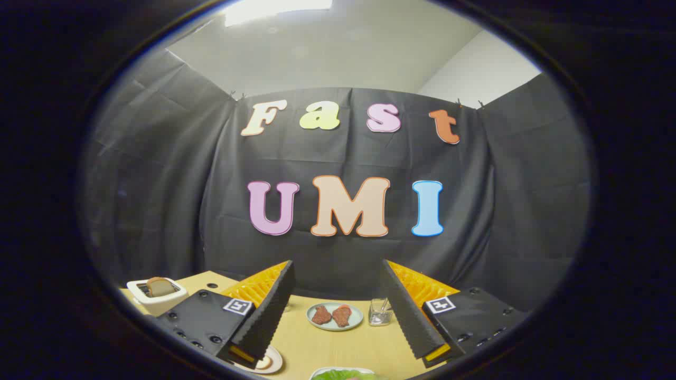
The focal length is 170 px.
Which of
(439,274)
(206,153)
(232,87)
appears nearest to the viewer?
(439,274)

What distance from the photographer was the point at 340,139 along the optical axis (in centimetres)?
84.1

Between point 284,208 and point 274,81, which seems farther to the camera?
point 274,81

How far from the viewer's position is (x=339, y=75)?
5.037 ft

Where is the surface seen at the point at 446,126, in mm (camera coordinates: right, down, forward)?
(626, -488, 837)

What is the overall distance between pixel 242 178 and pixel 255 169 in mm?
101

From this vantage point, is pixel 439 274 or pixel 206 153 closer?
pixel 439 274

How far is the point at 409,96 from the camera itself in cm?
87.6

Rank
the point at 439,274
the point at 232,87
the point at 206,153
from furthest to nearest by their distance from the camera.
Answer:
the point at 232,87, the point at 206,153, the point at 439,274

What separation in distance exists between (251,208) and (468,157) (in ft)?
4.12

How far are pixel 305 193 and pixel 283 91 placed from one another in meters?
0.88

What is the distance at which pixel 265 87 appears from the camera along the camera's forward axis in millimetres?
1495

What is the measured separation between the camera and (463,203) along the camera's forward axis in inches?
30.04

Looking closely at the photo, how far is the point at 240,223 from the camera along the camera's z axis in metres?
0.79

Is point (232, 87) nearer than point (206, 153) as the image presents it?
No

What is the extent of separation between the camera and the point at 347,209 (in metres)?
0.78

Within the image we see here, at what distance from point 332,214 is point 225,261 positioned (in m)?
0.71

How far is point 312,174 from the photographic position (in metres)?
0.82

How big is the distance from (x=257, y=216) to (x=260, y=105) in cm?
83.9

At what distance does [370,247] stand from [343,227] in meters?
0.17

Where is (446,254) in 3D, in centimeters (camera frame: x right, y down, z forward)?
(53.1, 34.0, 72.8)

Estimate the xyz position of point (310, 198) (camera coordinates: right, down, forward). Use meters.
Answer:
(-0.154, 0.010, 0.801)

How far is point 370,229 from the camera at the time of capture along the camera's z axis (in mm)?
767
